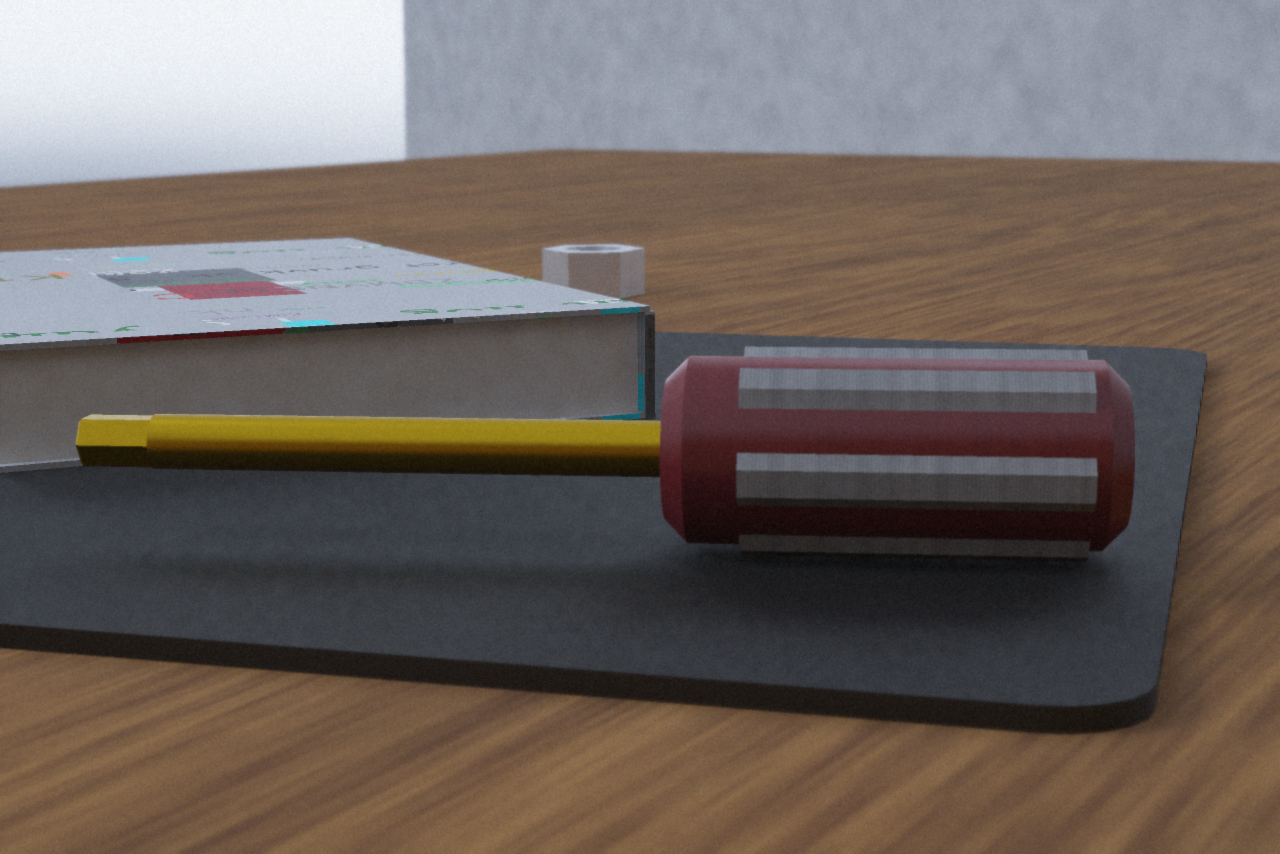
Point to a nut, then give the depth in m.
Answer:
(596,269), 0.594 m

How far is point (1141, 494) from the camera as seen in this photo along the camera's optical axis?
1.013 ft

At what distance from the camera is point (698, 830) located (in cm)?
18.2

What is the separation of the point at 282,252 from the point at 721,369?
0.790 feet

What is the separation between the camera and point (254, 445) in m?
0.276

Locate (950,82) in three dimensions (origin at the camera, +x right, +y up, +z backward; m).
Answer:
(0.570, 0.632, -3.837)

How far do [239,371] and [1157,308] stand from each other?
30.6cm

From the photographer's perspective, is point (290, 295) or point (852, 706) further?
point (290, 295)

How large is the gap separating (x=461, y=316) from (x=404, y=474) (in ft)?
0.141

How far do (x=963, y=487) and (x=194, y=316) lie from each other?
159 mm

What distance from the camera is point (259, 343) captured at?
346 mm

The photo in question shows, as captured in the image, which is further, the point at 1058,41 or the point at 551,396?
the point at 1058,41

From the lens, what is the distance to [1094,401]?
25.7 centimetres

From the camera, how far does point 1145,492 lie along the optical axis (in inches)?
12.21

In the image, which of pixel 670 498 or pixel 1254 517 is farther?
pixel 1254 517

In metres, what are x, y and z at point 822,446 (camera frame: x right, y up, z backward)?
(0.023, -0.002, -0.259)

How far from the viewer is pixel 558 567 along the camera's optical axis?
26.5 cm

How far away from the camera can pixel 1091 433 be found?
256 millimetres
